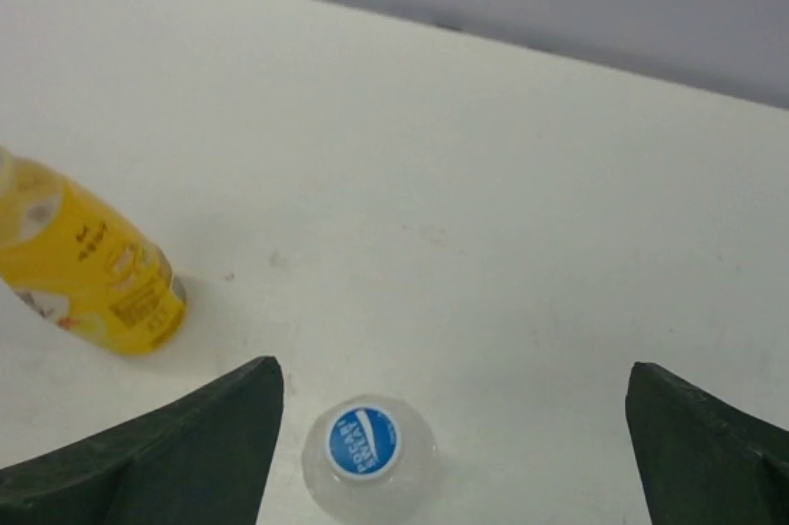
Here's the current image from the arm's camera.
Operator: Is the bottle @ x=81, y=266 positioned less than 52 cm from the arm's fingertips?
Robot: Yep.
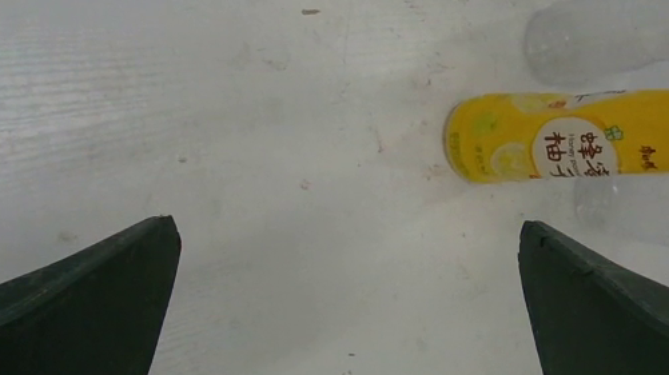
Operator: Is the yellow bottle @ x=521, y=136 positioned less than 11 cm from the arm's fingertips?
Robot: Nope.
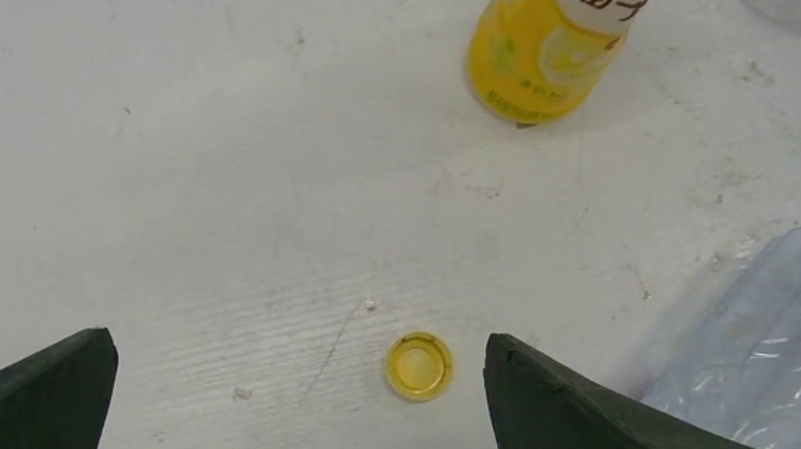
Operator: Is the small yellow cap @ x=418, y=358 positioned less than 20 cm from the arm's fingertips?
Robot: Yep.
